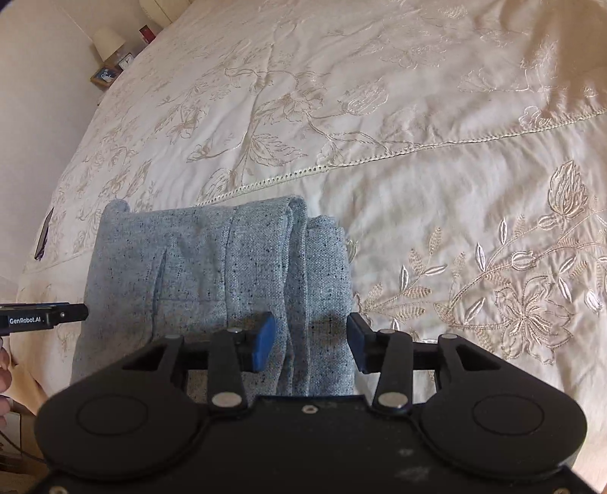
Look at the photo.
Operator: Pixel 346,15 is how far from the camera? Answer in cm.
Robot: 39.1 centimeters
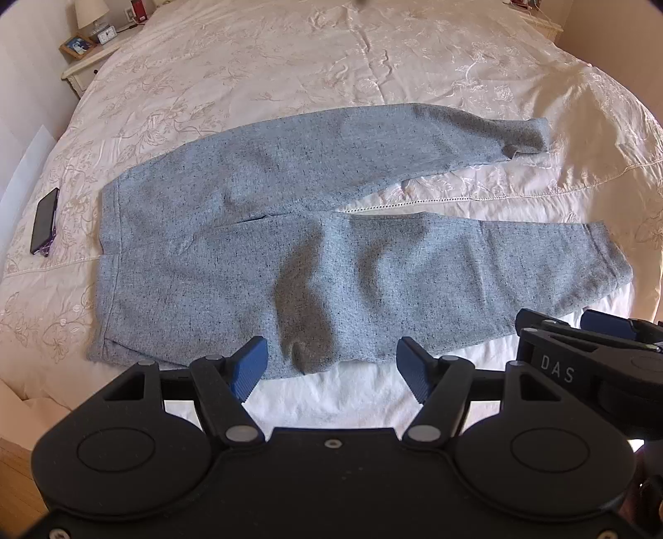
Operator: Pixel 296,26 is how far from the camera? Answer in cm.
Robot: 71.1 centimeters
